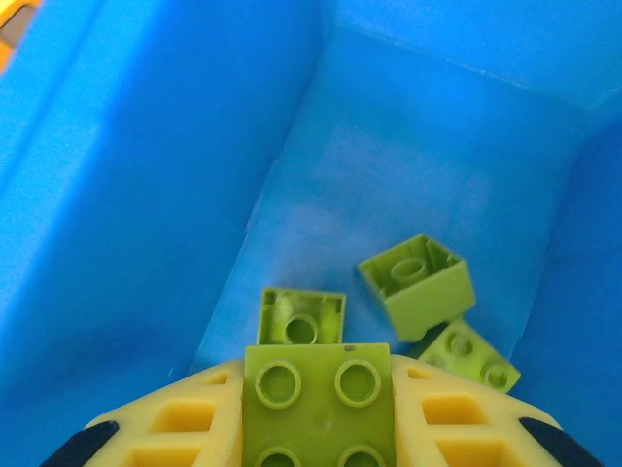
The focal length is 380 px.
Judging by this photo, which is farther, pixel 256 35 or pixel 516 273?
pixel 516 273

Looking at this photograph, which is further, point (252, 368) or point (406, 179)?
point (406, 179)

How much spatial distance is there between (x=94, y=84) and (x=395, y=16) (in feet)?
0.471

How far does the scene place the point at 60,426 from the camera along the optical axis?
8.4cm

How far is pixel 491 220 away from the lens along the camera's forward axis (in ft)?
0.546

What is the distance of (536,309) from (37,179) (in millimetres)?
168

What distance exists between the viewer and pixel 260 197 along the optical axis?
172mm

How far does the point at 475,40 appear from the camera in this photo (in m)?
0.162

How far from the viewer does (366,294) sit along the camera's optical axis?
0.535 feet

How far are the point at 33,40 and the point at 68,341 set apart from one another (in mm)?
56

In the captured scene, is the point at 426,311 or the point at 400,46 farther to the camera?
the point at 400,46

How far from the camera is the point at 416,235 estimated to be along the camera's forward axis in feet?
0.547

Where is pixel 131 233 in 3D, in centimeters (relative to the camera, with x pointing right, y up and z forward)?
(-4.0, 0.0, 8.4)

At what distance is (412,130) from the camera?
0.174 m

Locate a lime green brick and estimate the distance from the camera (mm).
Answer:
[319, 399], 73 mm

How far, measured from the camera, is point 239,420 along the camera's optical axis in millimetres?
65

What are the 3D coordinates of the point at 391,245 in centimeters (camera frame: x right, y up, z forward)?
(3.5, -0.5, 16.7)
